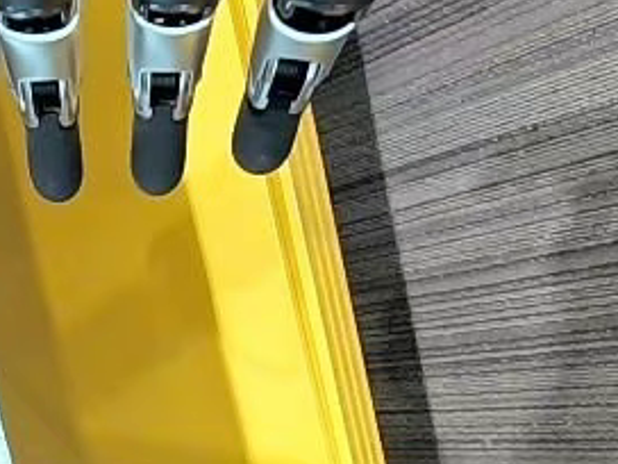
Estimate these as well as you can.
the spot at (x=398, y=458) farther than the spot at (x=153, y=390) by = 4 inches
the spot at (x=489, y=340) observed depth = 24 inches
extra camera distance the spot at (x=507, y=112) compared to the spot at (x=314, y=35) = 18 inches
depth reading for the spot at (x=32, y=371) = 26 inches
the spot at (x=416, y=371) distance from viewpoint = 26 inches
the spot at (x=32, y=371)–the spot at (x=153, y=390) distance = 7 inches
